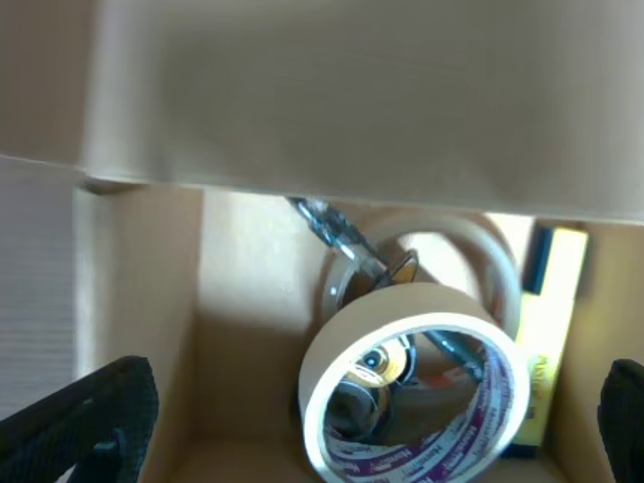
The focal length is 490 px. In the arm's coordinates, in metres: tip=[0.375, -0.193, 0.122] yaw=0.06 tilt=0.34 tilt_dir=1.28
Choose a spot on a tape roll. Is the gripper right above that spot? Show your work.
Tape roll: pixel (402, 310)
Spot straight below the gripper: (340, 255)
Error right in the picture ≈ 0.020 m
Error up in the picture ≈ -0.011 m
Picture right, in the arm's axes = (cos(yaw), sin(yaw)) = (cos(0.06), sin(0.06)) = (0.998, 0.060)
Picture up, in the arm's axes = (-sin(yaw), cos(yaw)) = (-0.060, 0.998)
Move = error right * picture right + error up * picture up = 0.020 * (0.998, 0.060) + (-0.011) * (-0.060, 0.998) = (0.021, -0.010) m
Target = tip + move = (0.375, -0.193) + (0.021, -0.010) = (0.396, -0.203) m
Distance to move = sqrt(0.021^2 + (-0.010)^2) = 0.023 m
Lined up (within 0.02 m)? 0.023 >= 0.02, so no
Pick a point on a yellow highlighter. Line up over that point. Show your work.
Yellow highlighter: pixel (552, 280)
Spot straight below the gripper: (340, 255)
Error right in the picture ≈ 0.097 m
Error up in the picture ≈ -0.013 m
Picture right, in the arm's axes = (cos(yaw), sin(yaw)) = (cos(0.06), sin(0.06)) = (0.998, 0.060)
Picture up, in the arm's axes = (-sin(yaw), cos(yaw)) = (-0.060, 0.998)
Move = error right * picture right + error up * picture up = 0.097 * (0.998, 0.060) + (-0.013) * (-0.060, 0.998) = (0.098, -0.007) m
Target = tip + move = (0.375, -0.193) + (0.098, -0.007) = (0.473, -0.200) m
Distance to move = sqrt(0.098^2 + (-0.007)^2) = 0.098 m
Lined up to begin with (within 0.02 m)? 0.098 >= 0.02, so no
